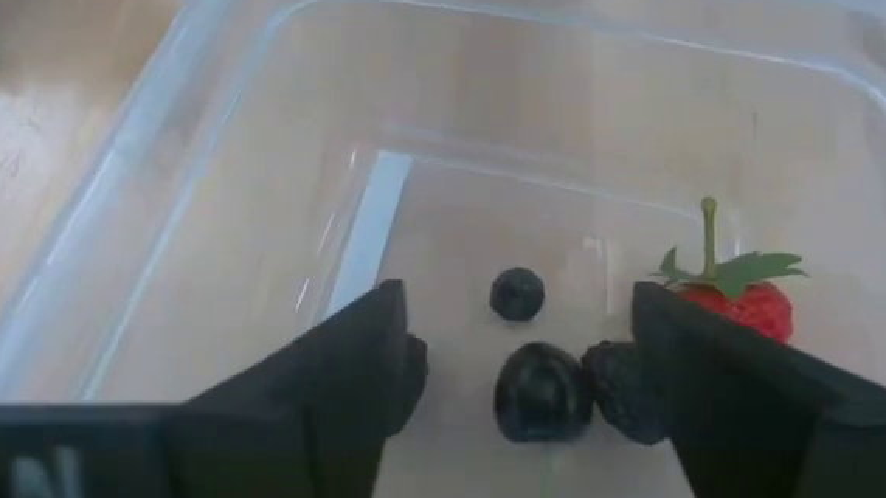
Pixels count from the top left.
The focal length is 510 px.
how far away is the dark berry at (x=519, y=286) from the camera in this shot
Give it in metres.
I'd estimate 0.146 m.

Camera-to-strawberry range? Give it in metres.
0.122 m from the camera.

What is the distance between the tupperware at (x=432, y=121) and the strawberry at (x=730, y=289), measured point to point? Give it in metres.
It's about 0.106 m.

